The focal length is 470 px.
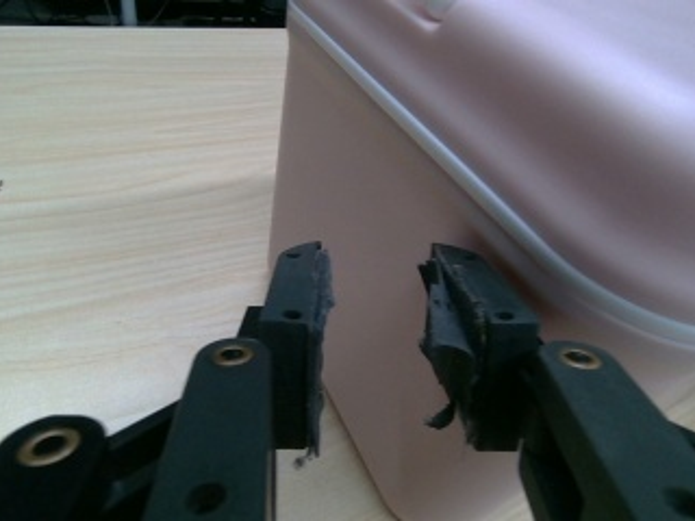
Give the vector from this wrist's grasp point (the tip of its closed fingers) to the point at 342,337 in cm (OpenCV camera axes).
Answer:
(-0.9, 2.1, 6.1)

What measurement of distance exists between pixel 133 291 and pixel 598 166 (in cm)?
19.9

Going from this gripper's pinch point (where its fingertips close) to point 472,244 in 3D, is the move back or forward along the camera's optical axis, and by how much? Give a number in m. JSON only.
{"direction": "back", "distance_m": 0.021}

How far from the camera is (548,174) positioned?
78 millimetres

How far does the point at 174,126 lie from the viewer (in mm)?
316

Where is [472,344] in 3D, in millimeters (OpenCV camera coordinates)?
(20, 13, 76)

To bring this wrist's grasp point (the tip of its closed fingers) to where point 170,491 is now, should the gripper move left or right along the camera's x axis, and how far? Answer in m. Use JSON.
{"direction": "left", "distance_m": 0.025}

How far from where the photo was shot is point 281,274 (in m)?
0.088

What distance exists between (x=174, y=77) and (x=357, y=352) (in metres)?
0.298

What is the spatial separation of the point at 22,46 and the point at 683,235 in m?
0.443

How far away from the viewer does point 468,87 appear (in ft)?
0.287

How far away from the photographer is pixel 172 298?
21.6 cm

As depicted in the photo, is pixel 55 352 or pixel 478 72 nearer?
pixel 478 72

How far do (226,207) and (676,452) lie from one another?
245mm

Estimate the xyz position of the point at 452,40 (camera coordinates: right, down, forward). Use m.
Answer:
(0.020, -0.042, 0.089)

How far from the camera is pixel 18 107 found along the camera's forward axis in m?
0.296

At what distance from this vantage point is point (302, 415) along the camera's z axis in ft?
0.248

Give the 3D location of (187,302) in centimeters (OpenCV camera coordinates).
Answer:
(-7.4, 2.0, 21.6)

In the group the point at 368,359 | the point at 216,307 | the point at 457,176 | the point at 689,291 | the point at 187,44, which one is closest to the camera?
the point at 689,291

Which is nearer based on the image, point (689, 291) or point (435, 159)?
point (689, 291)

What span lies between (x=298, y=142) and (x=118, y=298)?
0.112 m

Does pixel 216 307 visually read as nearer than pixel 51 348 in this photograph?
No

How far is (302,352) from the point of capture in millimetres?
74

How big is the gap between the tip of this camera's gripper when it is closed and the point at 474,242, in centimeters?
3.0

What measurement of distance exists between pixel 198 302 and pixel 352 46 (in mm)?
144

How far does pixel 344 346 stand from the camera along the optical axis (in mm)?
175

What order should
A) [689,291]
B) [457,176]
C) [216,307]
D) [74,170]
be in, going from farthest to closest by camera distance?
1. [74,170]
2. [216,307]
3. [457,176]
4. [689,291]
